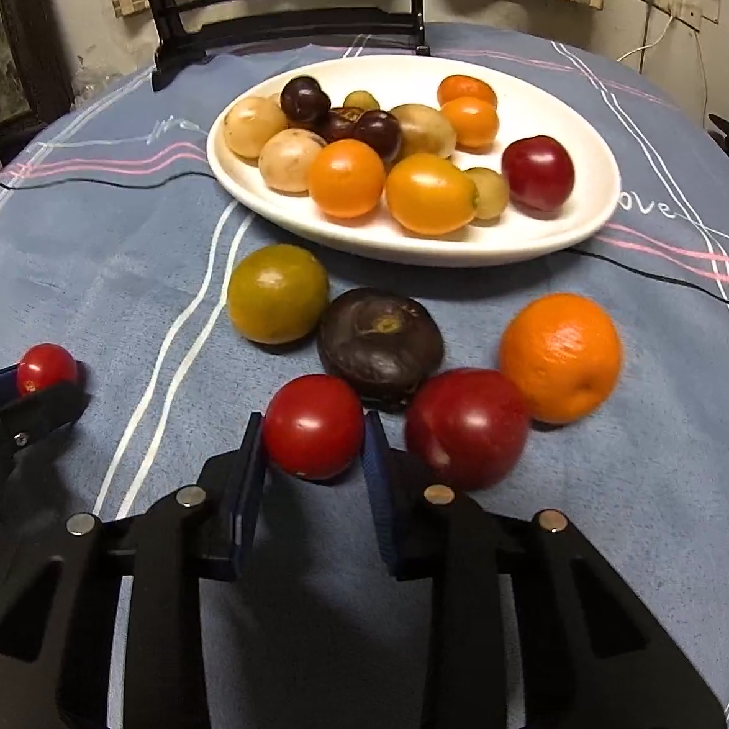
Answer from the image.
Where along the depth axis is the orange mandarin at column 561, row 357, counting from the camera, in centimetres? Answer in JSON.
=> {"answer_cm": 9.7}
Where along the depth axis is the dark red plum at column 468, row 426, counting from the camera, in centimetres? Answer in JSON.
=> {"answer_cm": 9.4}
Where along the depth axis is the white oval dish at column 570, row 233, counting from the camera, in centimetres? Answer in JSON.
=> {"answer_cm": 12.8}
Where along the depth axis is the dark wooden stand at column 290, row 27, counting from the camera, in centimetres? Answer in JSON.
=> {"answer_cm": 38.3}
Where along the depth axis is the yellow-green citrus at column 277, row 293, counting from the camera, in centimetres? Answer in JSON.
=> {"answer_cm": 13.2}
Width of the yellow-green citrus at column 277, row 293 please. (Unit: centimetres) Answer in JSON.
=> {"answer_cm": 3.8}
